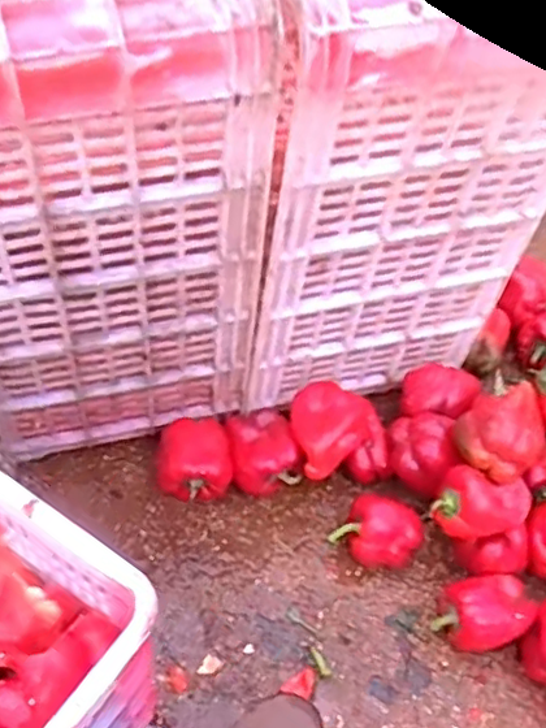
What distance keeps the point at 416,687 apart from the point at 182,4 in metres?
0.673

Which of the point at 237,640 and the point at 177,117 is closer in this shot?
the point at 177,117

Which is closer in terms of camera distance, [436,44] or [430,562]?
[436,44]

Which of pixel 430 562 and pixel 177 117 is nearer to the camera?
pixel 177 117

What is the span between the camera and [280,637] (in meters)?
0.817

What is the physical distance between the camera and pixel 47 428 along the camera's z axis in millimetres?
869

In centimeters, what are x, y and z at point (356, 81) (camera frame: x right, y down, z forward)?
(6.1, -20.6, 62.8)

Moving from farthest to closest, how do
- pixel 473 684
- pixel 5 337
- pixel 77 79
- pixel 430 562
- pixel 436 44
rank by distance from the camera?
pixel 430 562, pixel 473 684, pixel 5 337, pixel 436 44, pixel 77 79

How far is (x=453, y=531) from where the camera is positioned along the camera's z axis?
819 millimetres

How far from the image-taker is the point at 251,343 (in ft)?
2.775

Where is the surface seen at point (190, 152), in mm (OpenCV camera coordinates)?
(-68, -164, 646)

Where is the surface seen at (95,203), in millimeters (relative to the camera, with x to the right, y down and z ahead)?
(-147, -128, 649)

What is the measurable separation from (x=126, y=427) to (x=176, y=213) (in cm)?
31.0

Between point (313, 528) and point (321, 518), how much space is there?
18 millimetres

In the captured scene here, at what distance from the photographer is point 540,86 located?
71.3cm

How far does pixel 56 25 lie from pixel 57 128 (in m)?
0.065

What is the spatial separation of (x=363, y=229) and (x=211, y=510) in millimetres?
361

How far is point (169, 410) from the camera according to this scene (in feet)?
2.964

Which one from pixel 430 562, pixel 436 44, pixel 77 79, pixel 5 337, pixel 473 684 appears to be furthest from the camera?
pixel 430 562

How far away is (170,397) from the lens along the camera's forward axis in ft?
2.909

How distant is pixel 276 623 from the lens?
82.7 centimetres

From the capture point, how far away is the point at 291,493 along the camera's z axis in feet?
3.061

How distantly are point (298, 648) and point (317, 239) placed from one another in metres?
0.430
